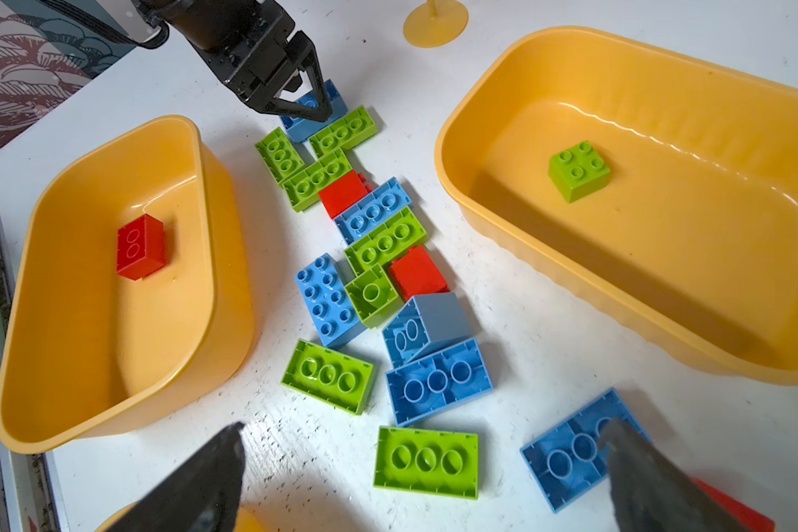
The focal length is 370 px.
**With x set to the blue lego at column 318, row 279's center column, would img[:, x:] contain the blue brick at column 440, row 381's center?
a. no
b. yes**
b

**Trimming the picture strip by strip from its bottom, does the green lego at column 426, row 462 survive longer than the blue lego at column 318, row 279?
a. no
b. yes**
a

